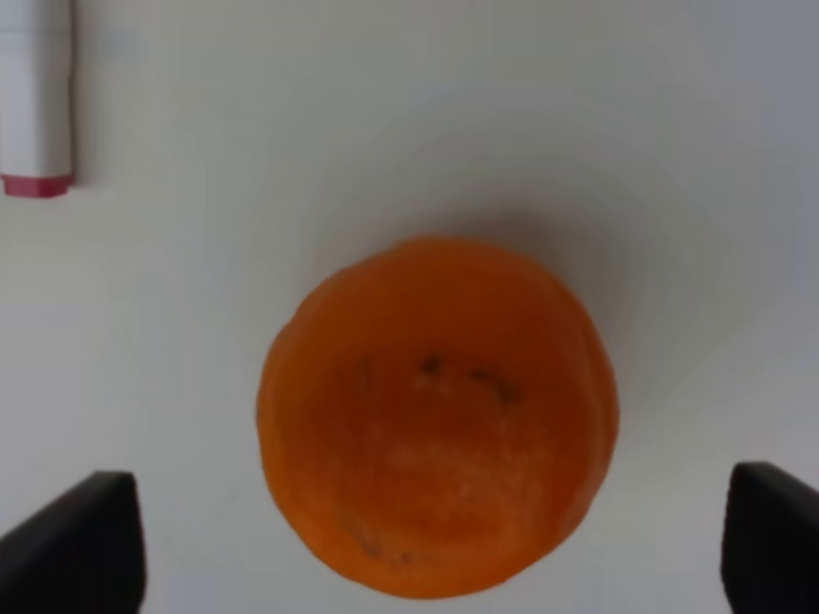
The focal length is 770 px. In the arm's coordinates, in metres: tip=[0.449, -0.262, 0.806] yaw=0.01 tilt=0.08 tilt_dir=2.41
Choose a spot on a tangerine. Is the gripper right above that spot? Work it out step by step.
Tangerine: at (438, 415)
Where the gripper would land: (439, 424)
Gap right in the picture ≈ -0.001 m
Gap up in the picture ≈ 0.001 m
Picture right, in the arm's axes = (cos(yaw), sin(yaw)) = (cos(0.01), sin(0.01)) = (1.000, 0.010)
Picture up, in the arm's axes = (-sin(yaw), cos(yaw)) = (-0.010, 1.000)
Move = gap right × picture right + gap up × picture up = -0.001 × (1.000, 0.010) + 0.001 × (-0.010, 1.000) = (-0.001, 0.001) m
New position = tip + move = (0.449, -0.262) + (-0.001, 0.001) = (0.448, -0.261) m
Distance to move = √((-0.001)² + 0.001²) = 0.001 m
Lined up (within 0.02 m)? 0.001 < 0.02, so yes
